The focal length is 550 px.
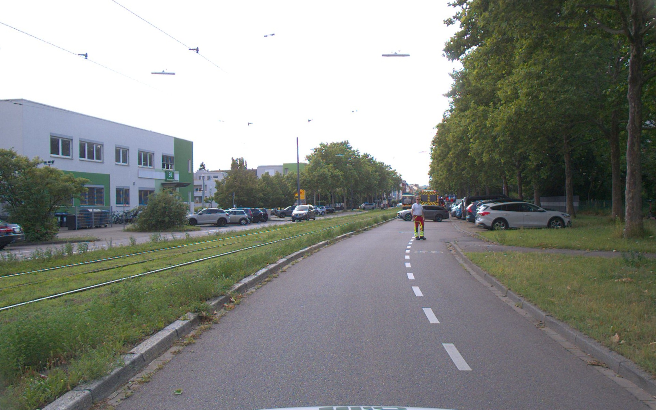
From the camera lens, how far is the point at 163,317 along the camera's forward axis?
6519 millimetres

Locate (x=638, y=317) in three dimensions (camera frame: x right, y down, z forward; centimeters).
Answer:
(361, 130, 652)

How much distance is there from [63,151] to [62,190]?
21.2 meters

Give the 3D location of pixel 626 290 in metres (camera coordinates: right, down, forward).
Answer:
(4.30, 1.25, 8.10)

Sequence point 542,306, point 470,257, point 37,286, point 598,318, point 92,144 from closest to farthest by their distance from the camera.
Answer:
point 598,318 → point 542,306 → point 37,286 → point 470,257 → point 92,144

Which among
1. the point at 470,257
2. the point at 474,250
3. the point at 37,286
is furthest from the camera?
the point at 474,250

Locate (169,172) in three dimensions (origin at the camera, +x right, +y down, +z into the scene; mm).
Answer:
(-18738, -3237, 63059)

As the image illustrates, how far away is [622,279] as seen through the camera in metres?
9.30

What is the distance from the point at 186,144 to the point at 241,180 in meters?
10.3

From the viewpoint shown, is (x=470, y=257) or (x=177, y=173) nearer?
(x=470, y=257)

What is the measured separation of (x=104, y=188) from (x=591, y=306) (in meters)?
50.1

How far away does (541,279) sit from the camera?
944 cm

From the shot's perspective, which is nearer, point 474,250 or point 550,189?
point 474,250

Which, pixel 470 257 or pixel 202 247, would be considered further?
pixel 202 247

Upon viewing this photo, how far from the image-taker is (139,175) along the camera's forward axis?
56722 millimetres

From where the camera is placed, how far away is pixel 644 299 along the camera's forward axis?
24.6 feet

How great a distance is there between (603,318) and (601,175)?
4895 cm

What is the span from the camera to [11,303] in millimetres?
8953

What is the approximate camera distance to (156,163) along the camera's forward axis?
60388mm

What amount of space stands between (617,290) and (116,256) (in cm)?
1439

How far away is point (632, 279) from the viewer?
29.9ft

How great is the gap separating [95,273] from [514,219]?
20.7 metres

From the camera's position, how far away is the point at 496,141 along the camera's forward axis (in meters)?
28.6
